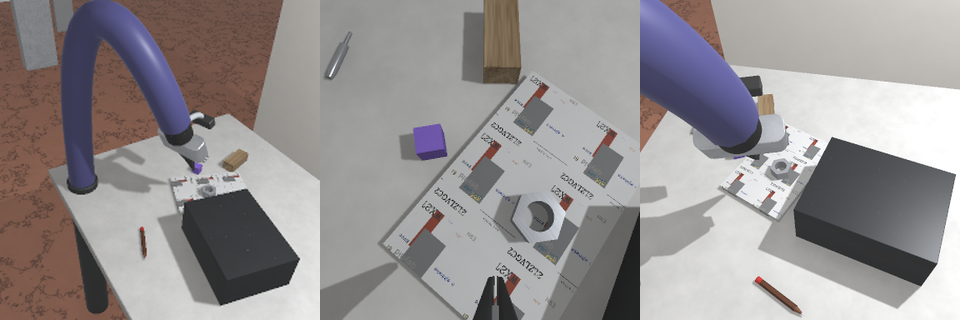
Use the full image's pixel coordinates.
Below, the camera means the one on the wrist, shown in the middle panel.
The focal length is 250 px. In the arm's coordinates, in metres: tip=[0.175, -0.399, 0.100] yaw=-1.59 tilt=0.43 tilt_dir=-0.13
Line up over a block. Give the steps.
Block: pixel (429, 142)
Where the gripper would land: (490, 258)
Error right in the picture ≈ -0.056 m
Error up in the picture ≈ 0.096 m
Picture right, in the arm's axes = (cos(yaw), sin(yaw)) = (cos(-1.59), sin(-1.59)) = (-0.019, -1.000)
Picture up, in the arm's axes = (-sin(yaw), cos(yaw)) = (1.000, -0.019)
Move = error right × picture right + error up × picture up = -0.056 × (-0.019, -1.000) + 0.096 × (1.000, -0.019) = (0.097, 0.054) m
Target = tip + move = (0.175, -0.399) + (0.097, 0.054) = (0.272, -0.345) m
Distance to move = √(0.097² + 0.054²) = 0.111 m
Already lined up (within 0.02 m)? 0.111 ≥ 0.02, so no
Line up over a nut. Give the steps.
Nut: pixel (552, 215)
Where the gripper would land: (490, 258)
Error right in the picture ≈ 0.050 m
Error up in the picture ≈ 0.035 m
Picture right, in the arm's axes = (cos(yaw), sin(yaw)) = (cos(-1.59), sin(-1.59)) = (-0.019, -1.000)
Picture up, in the arm's axes = (-sin(yaw), cos(yaw)) = (1.000, -0.019)
Move = error right × picture right + error up × picture up = 0.050 × (-0.019, -1.000) + 0.035 × (1.000, -0.019) = (0.034, -0.051) m
Target = tip + move = (0.175, -0.399) + (0.034, -0.051) = (0.209, -0.450) m
Distance to move = √(0.034² + (-0.051)²) = 0.061 m
Already lined up (within 0.02 m)? 0.061 ≥ 0.02, so no
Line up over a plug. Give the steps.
Plug: pixel (338, 58)
Where the gripper would land: (490, 258)
Error right in the picture ≈ -0.163 m
Error up in the picture ≈ 0.193 m
Picture right, in the arm's axes = (cos(yaw), sin(yaw)) = (cos(-1.59), sin(-1.59)) = (-0.019, -1.000)
Picture up, in the arm's axes = (-sin(yaw), cos(yaw)) = (1.000, -0.019)
Move = error right × picture right + error up × picture up = -0.163 × (-0.019, -1.000) + 0.193 × (1.000, -0.019) = (0.196, 0.159) m
Target = tip + move = (0.175, -0.399) + (0.196, 0.159) = (0.371, -0.240) m
Distance to move = √(0.196² + 0.159²) = 0.252 m
Already lined up (within 0.02 m)? 0.252 ≥ 0.02, so no
